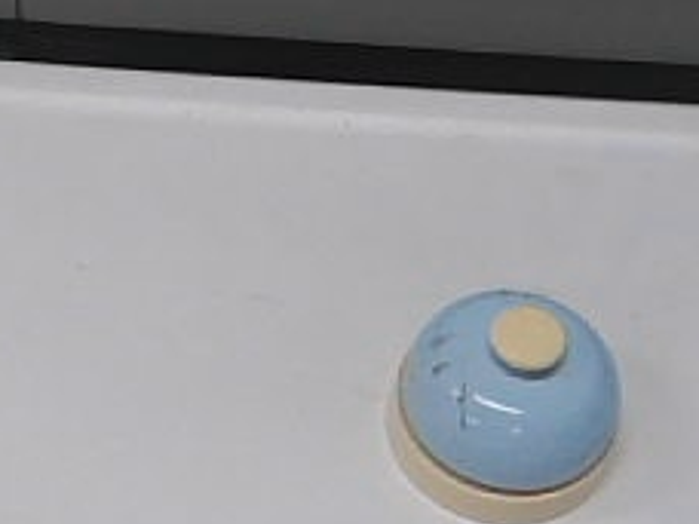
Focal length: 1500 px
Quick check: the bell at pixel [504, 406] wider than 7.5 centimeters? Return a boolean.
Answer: False
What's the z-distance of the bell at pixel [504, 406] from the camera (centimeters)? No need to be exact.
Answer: 38 centimeters
